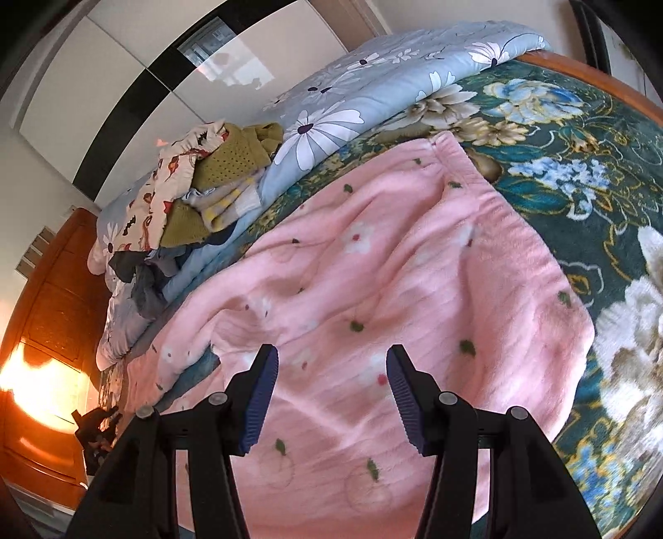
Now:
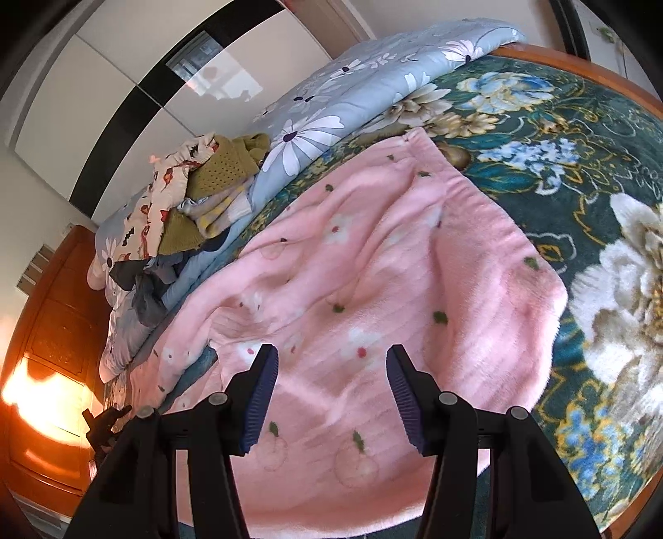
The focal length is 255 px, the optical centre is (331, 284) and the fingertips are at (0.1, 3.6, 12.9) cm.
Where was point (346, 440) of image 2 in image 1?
[359, 466]
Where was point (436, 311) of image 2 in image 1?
[463, 340]
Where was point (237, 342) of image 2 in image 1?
[243, 351]
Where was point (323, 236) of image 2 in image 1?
[342, 244]
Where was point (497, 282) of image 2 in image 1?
[531, 318]
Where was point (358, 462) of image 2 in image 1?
[370, 489]
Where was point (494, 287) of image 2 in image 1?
[528, 324]
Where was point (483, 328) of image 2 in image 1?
[514, 368]
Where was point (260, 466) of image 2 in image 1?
[264, 482]
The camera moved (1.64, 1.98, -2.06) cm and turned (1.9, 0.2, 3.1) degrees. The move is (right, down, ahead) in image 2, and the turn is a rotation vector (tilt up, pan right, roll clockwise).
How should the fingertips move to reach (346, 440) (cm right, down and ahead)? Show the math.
Match in image 1: (359, 466)
Lens distortion: too large to triangulate
Depth ≈ 16.8 cm
Right of the camera ≈ 1.2 cm
Down from the camera ≈ 11.8 cm
Offset = (right, down, depth) - fingertips = (1.2, 11.8, 16.8) - (0.1, 3.6, 12.9) = (1.1, 8.2, 3.9) cm
Would the fingertips close on that exact spot? no
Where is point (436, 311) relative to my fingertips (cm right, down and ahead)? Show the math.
Match in image 1: (463, 340)
Lens distortion: too large to triangulate
Depth ≈ 18.3 cm
Right of the camera ≈ 8.1 cm
Down from the camera ≈ 2.1 cm
Offset = (right, down, depth) - fingertips = (8.1, 2.1, 18.3) - (0.1, 3.6, 12.9) = (8.0, -1.5, 5.4) cm
Would the fingertips close on that exact spot? no
